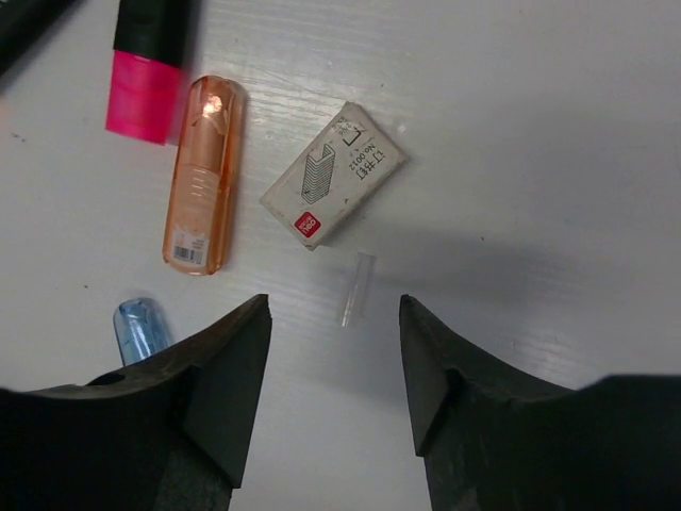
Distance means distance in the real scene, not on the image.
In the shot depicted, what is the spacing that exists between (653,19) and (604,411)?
17.3 cm

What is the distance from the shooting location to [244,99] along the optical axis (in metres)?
0.175

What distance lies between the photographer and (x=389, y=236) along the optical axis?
181 millimetres

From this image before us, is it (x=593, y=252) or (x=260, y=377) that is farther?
(x=593, y=252)

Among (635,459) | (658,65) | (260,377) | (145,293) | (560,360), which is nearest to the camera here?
(635,459)

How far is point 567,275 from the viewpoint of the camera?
0.572 feet

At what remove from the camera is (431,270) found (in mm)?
182

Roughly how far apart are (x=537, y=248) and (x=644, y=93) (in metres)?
0.068

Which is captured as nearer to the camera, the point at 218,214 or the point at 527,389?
the point at 527,389

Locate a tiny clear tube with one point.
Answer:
[356,287]

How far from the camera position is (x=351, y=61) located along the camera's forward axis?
16.5 centimetres

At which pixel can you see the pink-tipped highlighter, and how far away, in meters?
(149, 53), 0.161 meters

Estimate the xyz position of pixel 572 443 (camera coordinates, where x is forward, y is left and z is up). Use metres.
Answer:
(0.038, -0.020, -0.017)

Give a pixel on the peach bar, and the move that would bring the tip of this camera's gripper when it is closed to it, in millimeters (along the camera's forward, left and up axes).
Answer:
(202, 176), offset (24, 55, 51)

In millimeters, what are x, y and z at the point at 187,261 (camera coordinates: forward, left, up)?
(183, 71, -4)

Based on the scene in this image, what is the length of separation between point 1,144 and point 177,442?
0.667ft

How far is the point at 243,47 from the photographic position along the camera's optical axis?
16.9 centimetres

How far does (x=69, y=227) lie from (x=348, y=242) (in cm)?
13.8

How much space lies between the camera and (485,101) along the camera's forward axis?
162 mm

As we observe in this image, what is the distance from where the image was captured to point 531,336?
183 millimetres
